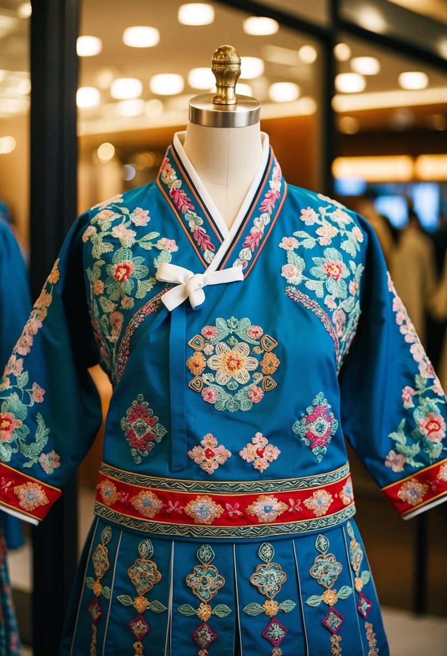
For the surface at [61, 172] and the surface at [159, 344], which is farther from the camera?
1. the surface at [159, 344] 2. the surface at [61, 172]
2
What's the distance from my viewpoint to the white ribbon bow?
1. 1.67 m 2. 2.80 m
1
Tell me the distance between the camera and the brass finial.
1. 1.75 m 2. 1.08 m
1
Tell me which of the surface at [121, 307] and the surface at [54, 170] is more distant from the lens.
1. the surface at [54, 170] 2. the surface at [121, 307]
1
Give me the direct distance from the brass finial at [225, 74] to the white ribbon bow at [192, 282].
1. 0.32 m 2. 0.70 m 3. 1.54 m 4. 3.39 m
1
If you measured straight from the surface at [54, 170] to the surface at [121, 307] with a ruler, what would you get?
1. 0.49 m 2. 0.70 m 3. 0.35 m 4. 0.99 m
1
